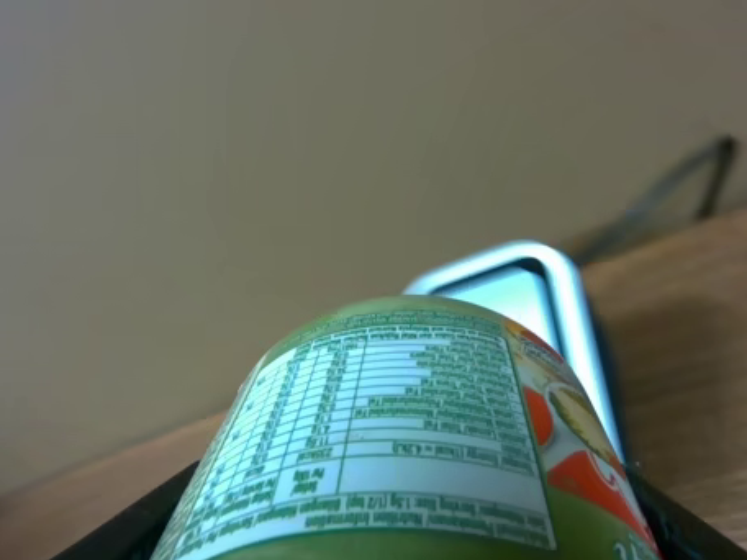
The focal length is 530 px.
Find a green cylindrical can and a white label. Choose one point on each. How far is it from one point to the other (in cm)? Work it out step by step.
Green cylindrical can: at (410, 467), depth ~ 5.8 cm
White label: at (377, 441), depth ~ 6.1 cm
Offset in the image plane ~ 0.4 cm
Depth offset = 6.1 - 5.8 = 0.3 cm
Straight-line distance = sqrt(offset in the image plane**2 + depth offset**2) = sqrt(0.4**2 + 0.3**2) = 0.5 cm
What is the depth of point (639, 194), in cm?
30.0
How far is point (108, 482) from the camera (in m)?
0.51
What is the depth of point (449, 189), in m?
0.30
